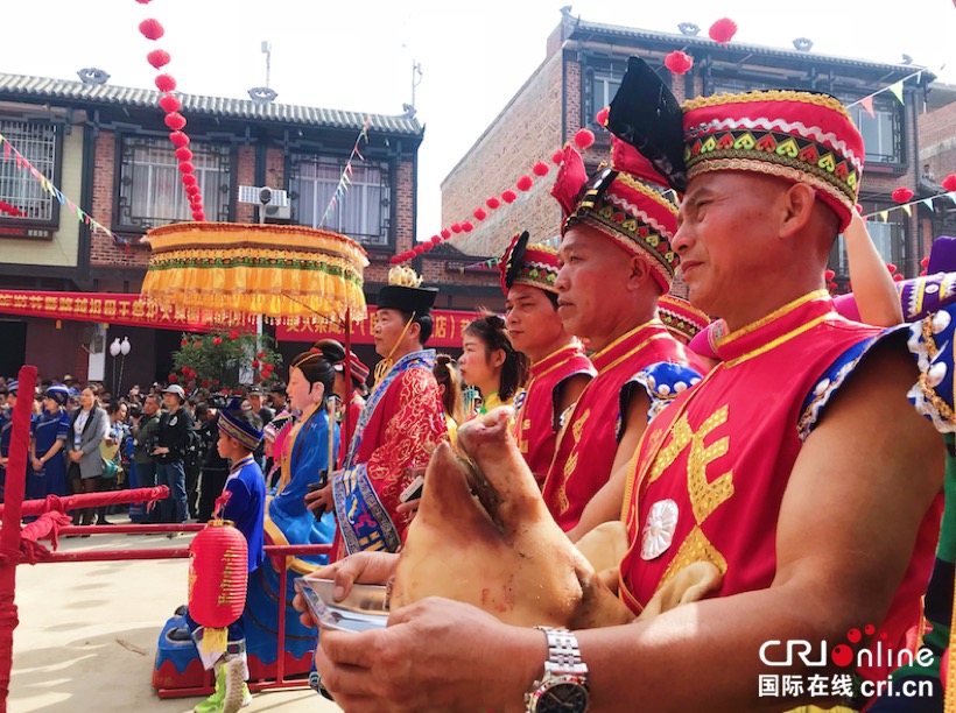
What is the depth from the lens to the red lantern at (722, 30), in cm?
357.6
